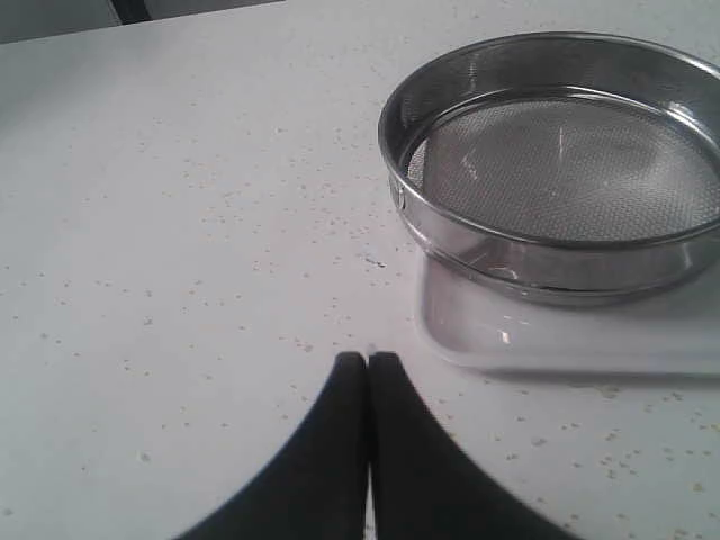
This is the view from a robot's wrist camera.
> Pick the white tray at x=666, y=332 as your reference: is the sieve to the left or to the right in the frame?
Left
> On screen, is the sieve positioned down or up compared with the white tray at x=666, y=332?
Up
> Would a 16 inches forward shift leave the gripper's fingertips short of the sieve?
No
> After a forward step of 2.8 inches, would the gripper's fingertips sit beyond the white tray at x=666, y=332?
No
